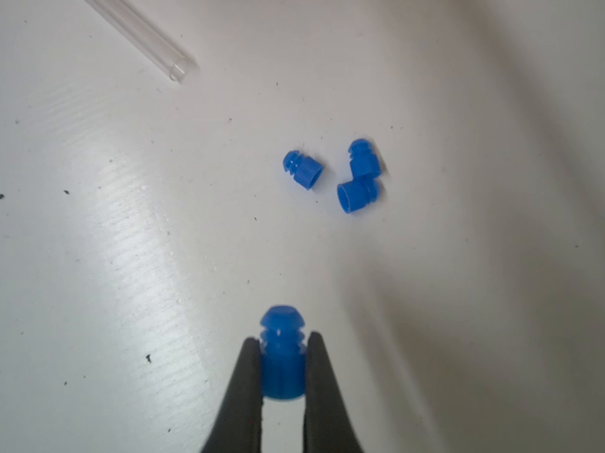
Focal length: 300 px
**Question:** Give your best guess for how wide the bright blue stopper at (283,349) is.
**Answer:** Somewhere near 1.2 cm.

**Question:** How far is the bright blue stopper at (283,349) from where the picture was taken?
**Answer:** Approximately 8.5 cm.

